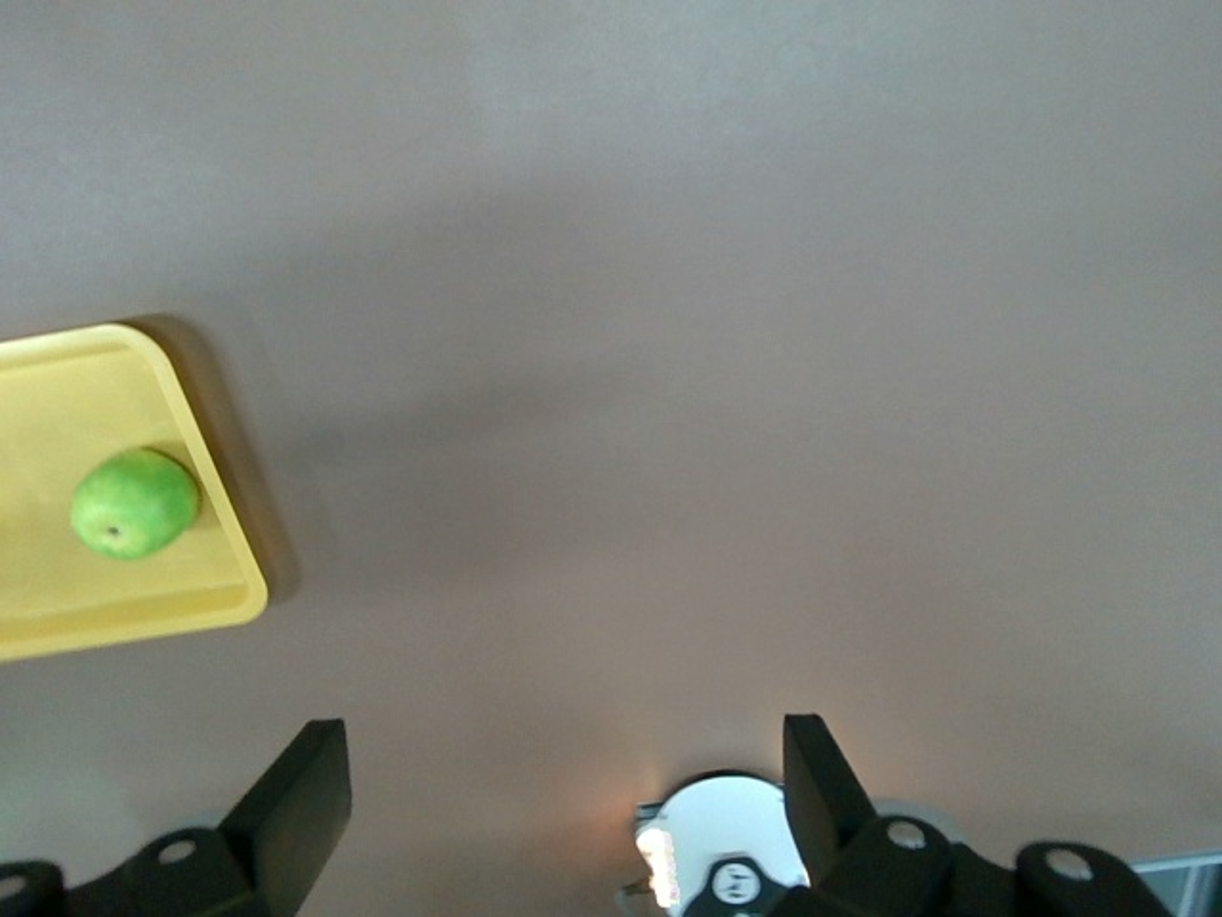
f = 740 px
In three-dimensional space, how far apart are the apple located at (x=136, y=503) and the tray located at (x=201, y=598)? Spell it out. One hundred thirty-three millimetres
